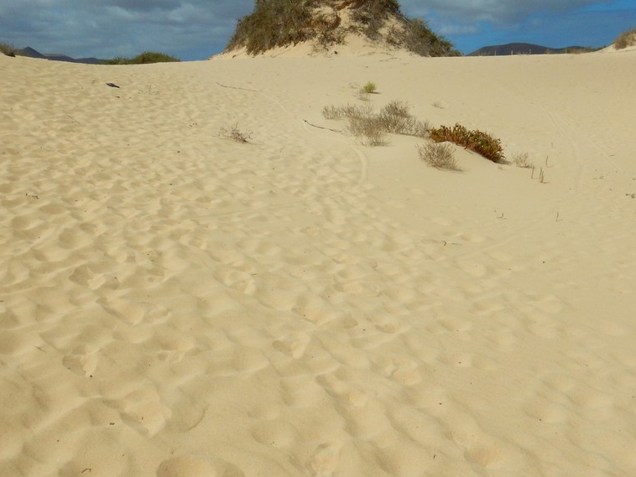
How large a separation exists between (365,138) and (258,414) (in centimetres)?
791

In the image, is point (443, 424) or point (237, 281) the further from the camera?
point (237, 281)

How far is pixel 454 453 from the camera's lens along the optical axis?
102 inches

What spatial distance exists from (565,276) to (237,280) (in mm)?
3294

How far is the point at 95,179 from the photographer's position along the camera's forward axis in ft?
20.1

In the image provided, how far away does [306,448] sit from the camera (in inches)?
99.3

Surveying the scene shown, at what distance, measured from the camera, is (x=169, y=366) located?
9.96 feet

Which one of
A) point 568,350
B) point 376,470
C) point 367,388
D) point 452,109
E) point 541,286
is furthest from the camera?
point 452,109

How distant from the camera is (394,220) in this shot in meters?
6.29

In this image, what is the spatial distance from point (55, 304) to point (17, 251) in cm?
98

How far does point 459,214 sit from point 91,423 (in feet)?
17.6

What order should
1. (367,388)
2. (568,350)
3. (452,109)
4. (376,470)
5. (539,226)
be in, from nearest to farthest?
(376,470) < (367,388) < (568,350) < (539,226) < (452,109)

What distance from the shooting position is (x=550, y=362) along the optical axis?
3587 mm

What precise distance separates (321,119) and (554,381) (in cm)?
966

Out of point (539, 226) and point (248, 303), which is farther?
point (539, 226)

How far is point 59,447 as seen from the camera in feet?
7.65

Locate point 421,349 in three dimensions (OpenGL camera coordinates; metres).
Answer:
(0.72, -0.77, -3.58)

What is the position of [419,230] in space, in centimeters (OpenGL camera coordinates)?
(120, 10, -609)

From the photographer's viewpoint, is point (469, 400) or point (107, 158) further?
point (107, 158)

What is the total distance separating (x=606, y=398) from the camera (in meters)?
3.20

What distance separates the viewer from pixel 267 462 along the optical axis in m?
2.39

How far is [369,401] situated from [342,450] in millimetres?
452

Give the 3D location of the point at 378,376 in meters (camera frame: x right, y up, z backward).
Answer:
(0.38, -0.86, -3.19)
